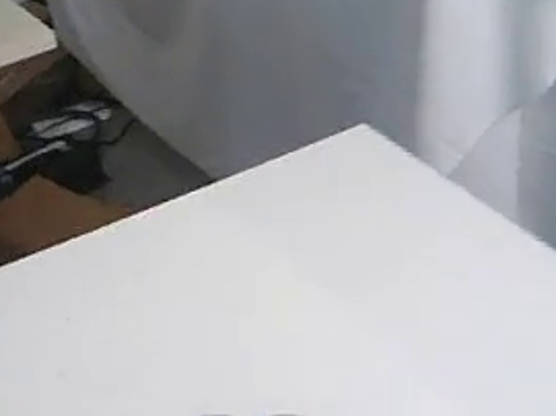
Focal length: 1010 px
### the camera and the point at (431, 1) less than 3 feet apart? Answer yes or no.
no

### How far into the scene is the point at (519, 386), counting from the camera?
2.4 feet

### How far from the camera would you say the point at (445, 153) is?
4.4 feet

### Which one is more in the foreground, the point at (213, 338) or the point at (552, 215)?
the point at (213, 338)

